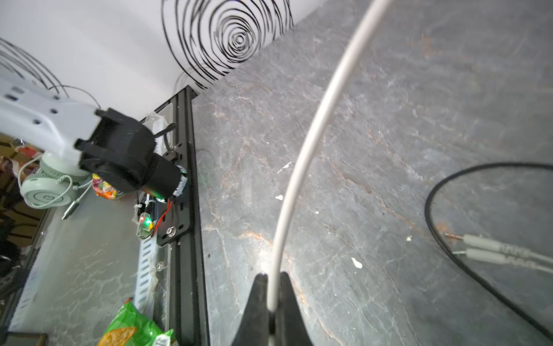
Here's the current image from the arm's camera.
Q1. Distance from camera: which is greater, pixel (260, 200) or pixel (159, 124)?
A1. pixel (159, 124)

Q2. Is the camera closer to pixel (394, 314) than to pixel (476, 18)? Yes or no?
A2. yes

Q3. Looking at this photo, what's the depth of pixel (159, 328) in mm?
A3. about 254 millimetres

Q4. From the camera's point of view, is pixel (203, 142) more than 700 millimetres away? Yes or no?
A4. no

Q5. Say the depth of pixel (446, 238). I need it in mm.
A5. about 176 millimetres

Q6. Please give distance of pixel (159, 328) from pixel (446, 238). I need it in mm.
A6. about 344 millimetres

